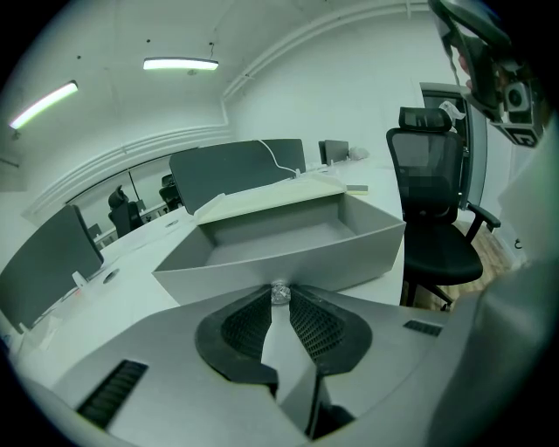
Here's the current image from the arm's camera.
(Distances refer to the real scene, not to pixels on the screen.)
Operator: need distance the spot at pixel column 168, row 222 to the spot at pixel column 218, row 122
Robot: About 3722 mm.
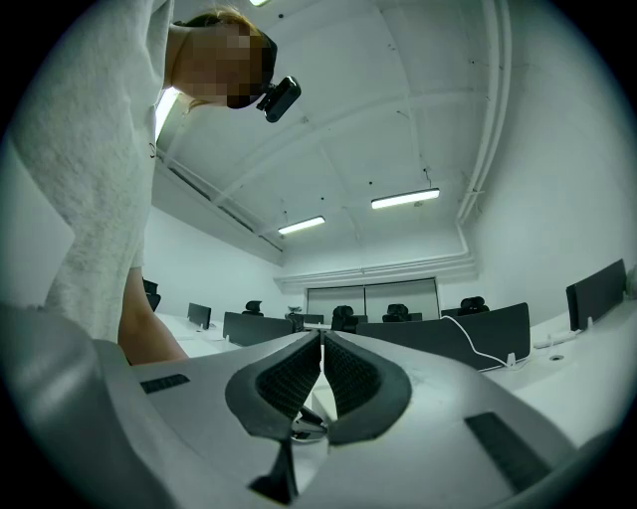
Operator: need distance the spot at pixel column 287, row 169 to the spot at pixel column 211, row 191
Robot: About 2111 mm.
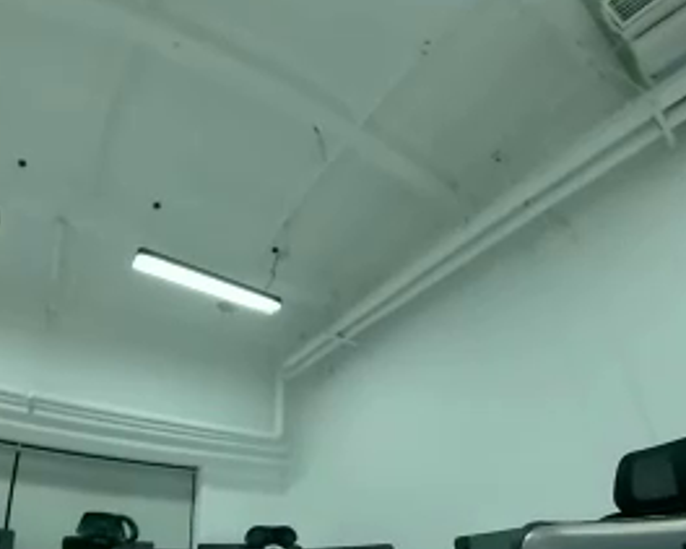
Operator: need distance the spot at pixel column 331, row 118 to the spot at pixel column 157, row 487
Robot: About 3739 mm.
